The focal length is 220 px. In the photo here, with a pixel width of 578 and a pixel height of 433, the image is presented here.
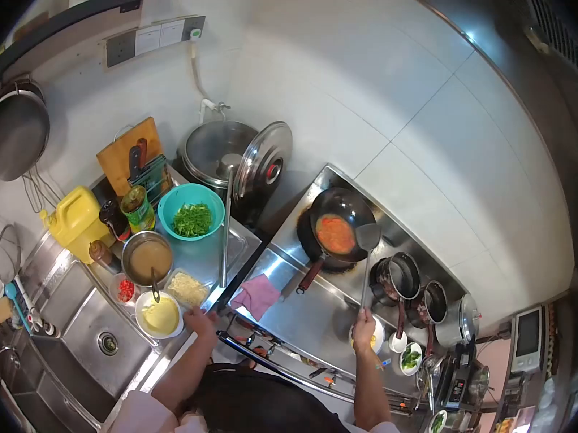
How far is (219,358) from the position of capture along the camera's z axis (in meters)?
1.174

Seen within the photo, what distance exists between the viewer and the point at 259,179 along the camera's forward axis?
0.847 m

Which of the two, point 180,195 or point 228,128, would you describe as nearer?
point 180,195

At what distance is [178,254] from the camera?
730mm

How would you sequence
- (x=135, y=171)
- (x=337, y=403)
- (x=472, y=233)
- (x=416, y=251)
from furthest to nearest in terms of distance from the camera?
(x=416, y=251) > (x=472, y=233) > (x=337, y=403) > (x=135, y=171)

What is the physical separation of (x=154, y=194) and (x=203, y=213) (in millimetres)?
205

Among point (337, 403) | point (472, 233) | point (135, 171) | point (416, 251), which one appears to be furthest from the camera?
point (416, 251)

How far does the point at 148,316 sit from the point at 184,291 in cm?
15.7

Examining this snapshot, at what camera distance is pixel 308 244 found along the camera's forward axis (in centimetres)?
88.8

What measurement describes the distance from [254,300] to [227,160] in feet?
1.823

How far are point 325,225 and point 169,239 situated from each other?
2.135 feet

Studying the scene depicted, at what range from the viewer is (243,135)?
1.043 m

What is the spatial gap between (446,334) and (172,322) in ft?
4.341

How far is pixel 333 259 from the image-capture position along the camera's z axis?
3.055 ft

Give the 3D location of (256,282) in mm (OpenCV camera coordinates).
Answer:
(-119, 242, 786)

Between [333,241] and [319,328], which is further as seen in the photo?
[333,241]

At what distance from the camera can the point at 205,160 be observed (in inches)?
34.79

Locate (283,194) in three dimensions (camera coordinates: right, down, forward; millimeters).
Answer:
(-31, -131, 1335)

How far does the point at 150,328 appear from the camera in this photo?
534 mm

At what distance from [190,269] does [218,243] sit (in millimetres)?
144

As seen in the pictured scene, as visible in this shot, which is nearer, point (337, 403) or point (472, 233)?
point (337, 403)

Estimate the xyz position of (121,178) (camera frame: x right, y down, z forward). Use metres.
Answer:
(-0.522, -0.124, 0.541)

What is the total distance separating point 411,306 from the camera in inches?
36.88
